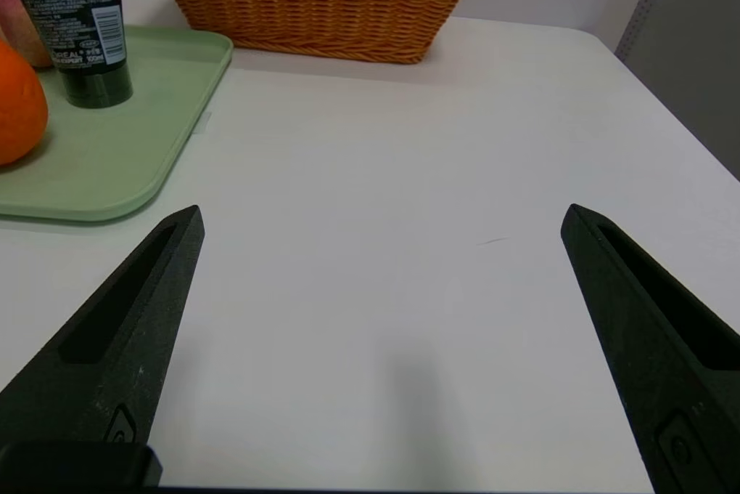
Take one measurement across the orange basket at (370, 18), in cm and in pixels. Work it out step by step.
Actual span ≈ 23.4 cm
Opposite edges: (188, 19), (445, 19)
Span in pixels = 445 - 188 = 257 px
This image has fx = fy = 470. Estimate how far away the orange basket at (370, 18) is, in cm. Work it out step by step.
Depth = focal length * actual span / span in pixels = 470 * 23.4 / 257 = 42.8 cm
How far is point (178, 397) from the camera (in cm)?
18.8
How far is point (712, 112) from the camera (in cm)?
65.9
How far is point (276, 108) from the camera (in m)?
0.363
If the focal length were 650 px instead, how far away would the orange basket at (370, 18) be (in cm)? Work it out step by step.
Depth = focal length * actual span / span in pixels = 650 * 23.4 / 257 = 59.2 cm
